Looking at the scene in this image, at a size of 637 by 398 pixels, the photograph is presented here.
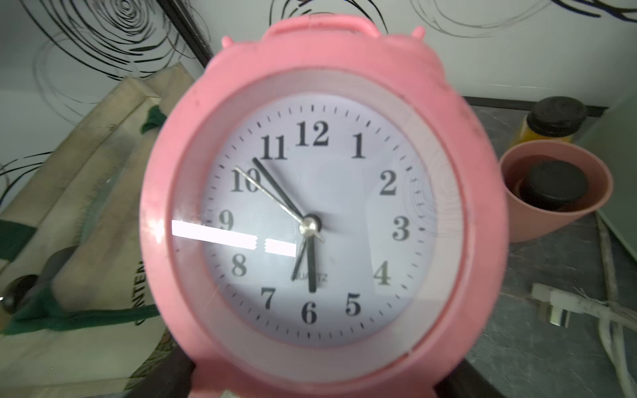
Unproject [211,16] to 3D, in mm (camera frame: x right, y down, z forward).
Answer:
(-275, -464, 609)

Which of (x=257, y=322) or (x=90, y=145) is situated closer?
(x=257, y=322)

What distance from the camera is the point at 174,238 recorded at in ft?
0.230

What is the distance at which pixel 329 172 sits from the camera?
7.4 cm

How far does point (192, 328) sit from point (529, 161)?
0.317 meters

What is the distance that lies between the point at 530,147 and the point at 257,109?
285 mm

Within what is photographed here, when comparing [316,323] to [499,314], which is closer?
[316,323]

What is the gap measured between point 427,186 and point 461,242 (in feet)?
0.056

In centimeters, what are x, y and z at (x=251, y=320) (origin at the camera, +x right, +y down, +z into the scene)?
(-2.0, 3.8, 7.4)

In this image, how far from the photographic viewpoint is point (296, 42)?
6.4cm

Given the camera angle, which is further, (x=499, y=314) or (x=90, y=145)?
(x=90, y=145)

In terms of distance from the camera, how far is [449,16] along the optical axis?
1.153 ft

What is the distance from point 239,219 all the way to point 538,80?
1.664 feet

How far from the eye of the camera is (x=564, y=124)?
0.225m

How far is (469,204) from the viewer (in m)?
0.060

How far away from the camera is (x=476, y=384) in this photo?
0.185 ft

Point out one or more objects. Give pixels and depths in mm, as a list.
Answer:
- pink cup (541, 224): 212 mm
- white dial (348, 216): 73 mm
- yellow bottle (551, 120): 230 mm

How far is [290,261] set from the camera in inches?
2.92
